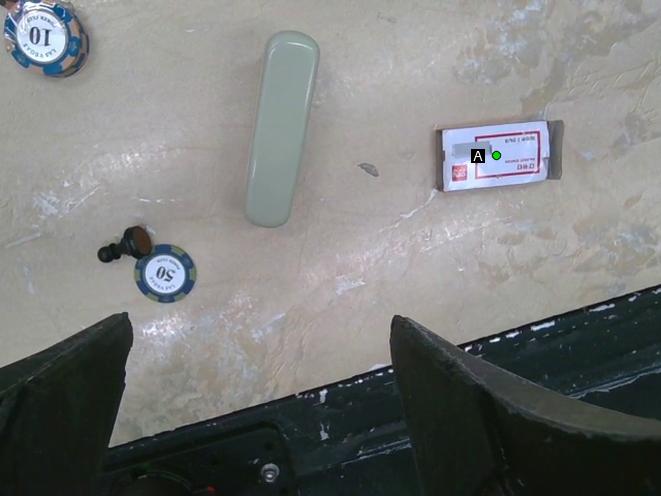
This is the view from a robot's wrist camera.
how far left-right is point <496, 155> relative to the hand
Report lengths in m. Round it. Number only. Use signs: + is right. 0.14
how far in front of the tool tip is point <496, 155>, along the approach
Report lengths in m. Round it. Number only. 0.15
